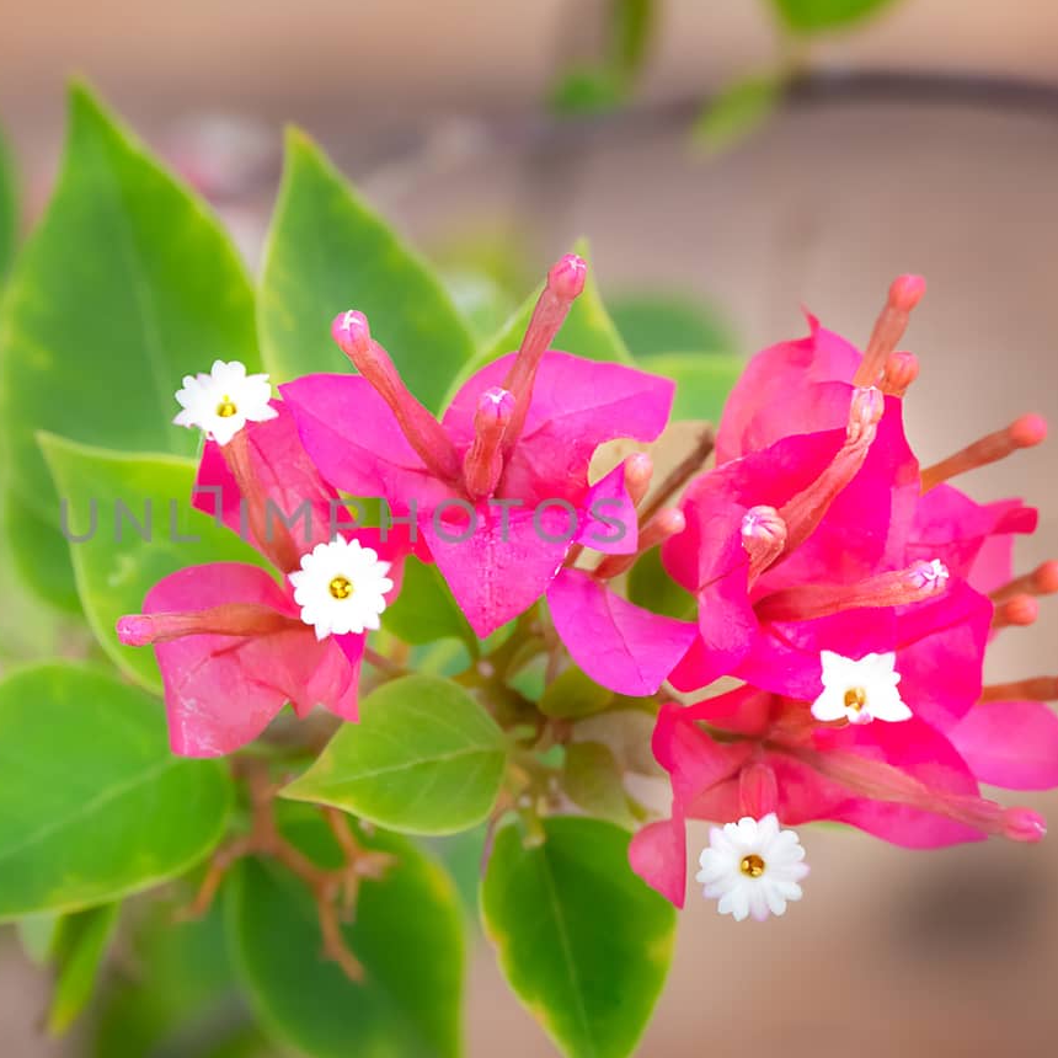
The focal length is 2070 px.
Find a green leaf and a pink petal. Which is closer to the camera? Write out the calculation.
Green leaf: pixel (107, 324), depth ≈ 23.6 cm
Pink petal: pixel (567, 418), depth ≈ 18.6 cm
Comparison: 18.6 < 23.6
Answer: pink petal
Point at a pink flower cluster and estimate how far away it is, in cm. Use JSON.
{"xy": [751, 548], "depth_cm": 17.4}
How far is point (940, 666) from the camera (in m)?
0.184
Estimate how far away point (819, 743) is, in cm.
18.3
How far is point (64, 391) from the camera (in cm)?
23.5
